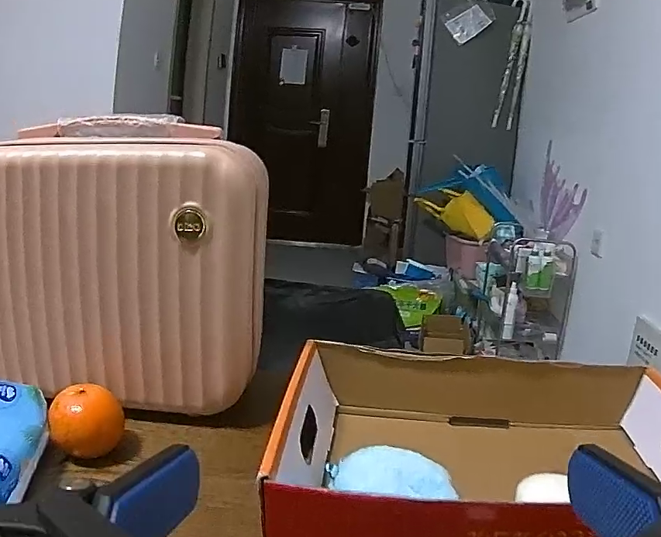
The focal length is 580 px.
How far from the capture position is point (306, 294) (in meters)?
1.322

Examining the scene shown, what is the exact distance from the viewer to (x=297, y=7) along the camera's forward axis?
4.428m

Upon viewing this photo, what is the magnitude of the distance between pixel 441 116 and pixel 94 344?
106.91 inches

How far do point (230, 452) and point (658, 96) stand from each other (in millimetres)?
1519

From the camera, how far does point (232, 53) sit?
4531mm

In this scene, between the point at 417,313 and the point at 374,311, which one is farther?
the point at 417,313

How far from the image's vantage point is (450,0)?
109.01 inches

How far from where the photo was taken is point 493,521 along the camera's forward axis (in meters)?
0.291

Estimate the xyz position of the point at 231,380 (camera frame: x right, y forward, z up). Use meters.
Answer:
(-0.085, 0.479, -0.093)

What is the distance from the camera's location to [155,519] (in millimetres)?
114

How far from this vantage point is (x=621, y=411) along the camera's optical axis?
50.3 cm

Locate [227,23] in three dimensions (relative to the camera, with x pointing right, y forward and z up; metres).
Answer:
(-0.842, 4.268, 1.939)

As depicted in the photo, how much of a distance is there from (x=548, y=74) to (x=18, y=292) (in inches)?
99.57

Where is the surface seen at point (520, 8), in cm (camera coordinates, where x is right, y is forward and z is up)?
(97.1, 274.2, 140.0)

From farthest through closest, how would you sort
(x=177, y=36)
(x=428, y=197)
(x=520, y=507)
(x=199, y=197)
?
(x=177, y=36) > (x=428, y=197) > (x=199, y=197) > (x=520, y=507)

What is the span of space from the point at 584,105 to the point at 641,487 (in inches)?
86.51

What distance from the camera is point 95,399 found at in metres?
0.421

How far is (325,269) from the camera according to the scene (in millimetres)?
4223

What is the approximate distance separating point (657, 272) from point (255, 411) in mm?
1277

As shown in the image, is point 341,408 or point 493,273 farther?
point 493,273

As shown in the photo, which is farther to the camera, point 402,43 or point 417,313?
point 402,43

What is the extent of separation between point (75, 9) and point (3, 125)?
2.207 feet

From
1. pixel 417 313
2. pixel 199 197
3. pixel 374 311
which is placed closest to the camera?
pixel 199 197
